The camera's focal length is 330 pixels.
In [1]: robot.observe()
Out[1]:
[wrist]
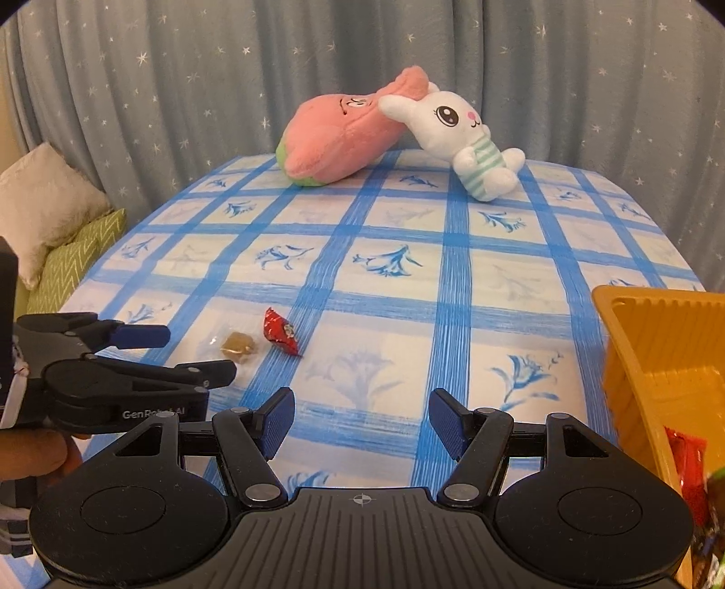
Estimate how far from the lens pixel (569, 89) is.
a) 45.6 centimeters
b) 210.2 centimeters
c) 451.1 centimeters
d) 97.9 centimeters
a
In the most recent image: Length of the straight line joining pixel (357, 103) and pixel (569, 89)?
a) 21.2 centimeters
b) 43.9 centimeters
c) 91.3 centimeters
b
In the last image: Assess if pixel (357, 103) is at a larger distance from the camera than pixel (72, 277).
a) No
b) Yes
a
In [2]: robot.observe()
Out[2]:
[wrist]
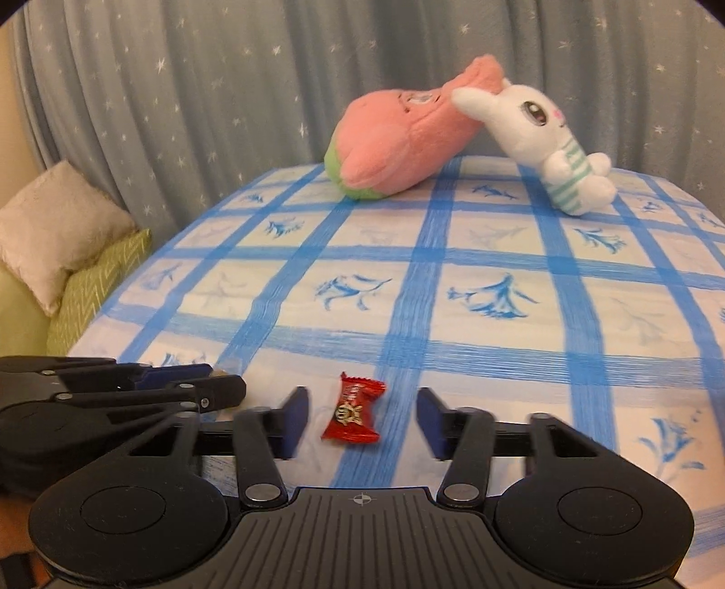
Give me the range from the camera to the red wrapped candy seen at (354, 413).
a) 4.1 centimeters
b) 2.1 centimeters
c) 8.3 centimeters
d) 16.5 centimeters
d
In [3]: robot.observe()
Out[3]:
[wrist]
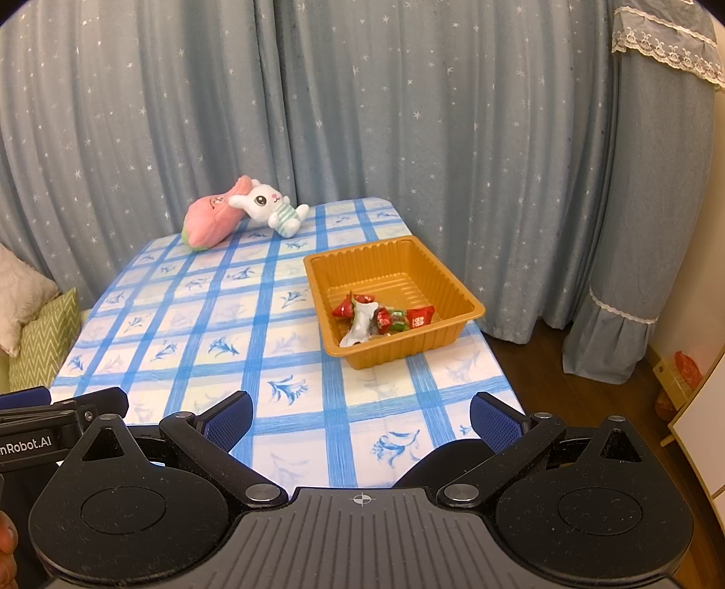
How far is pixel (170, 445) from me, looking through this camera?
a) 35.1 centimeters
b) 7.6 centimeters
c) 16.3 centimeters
b
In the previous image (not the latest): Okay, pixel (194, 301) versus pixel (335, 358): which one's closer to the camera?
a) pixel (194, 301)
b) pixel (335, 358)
b
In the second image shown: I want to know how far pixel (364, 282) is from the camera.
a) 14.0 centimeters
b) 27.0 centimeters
b
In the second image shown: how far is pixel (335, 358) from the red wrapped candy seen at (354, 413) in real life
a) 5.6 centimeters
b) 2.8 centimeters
a
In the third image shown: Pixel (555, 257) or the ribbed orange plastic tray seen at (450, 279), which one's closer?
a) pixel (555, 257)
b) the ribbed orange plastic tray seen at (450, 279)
b
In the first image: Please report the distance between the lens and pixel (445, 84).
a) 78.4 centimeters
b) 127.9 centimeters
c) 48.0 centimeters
c
